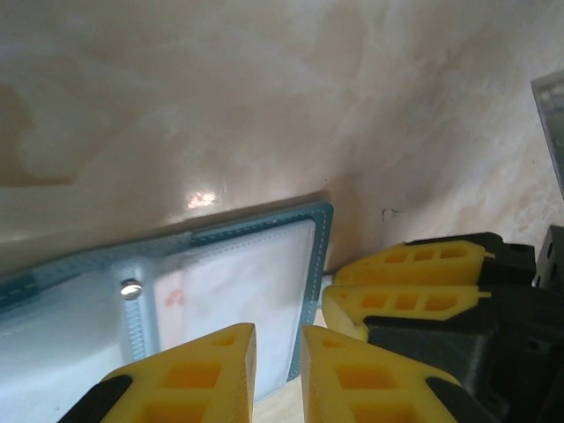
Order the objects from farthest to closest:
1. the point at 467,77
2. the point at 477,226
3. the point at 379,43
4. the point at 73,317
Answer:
the point at 477,226 → the point at 467,77 → the point at 379,43 → the point at 73,317

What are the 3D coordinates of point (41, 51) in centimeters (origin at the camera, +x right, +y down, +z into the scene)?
(-4.8, -3.3, 7.0)

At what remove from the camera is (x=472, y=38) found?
14.3cm

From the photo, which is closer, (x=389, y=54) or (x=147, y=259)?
(x=147, y=259)

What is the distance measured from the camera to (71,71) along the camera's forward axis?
7.4 cm

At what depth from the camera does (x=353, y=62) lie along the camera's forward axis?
0.377 feet

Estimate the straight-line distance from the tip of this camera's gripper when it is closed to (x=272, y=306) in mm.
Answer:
47

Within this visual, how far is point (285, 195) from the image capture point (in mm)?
126

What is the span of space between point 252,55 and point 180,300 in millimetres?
77

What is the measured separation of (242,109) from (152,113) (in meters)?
0.026

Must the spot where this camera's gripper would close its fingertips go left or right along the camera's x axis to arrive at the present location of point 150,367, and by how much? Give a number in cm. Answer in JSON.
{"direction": "left", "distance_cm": 2.5}

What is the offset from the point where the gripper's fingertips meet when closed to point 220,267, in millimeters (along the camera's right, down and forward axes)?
(-19, -17, 22)

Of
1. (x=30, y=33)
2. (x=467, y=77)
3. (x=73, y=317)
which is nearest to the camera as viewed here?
(x=30, y=33)

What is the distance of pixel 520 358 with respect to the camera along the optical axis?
9.7cm

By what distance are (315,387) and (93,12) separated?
0.087 meters

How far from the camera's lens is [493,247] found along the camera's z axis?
134 millimetres

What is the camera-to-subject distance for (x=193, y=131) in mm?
96

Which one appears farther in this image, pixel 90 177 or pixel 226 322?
pixel 226 322

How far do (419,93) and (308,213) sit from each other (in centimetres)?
6.9

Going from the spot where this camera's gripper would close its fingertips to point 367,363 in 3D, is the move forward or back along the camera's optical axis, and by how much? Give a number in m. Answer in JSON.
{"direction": "back", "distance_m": 0.024}

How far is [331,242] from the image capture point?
0.154 m

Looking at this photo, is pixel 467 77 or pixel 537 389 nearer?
pixel 537 389

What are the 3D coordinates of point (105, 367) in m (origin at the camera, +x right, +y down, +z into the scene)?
(-0.055, 0.049, 0.110)

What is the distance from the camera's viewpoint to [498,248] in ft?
0.433

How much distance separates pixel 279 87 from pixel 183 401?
0.085m

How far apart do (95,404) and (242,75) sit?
0.083 metres

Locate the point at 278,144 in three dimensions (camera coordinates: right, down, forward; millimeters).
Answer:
(1, -23, 114)
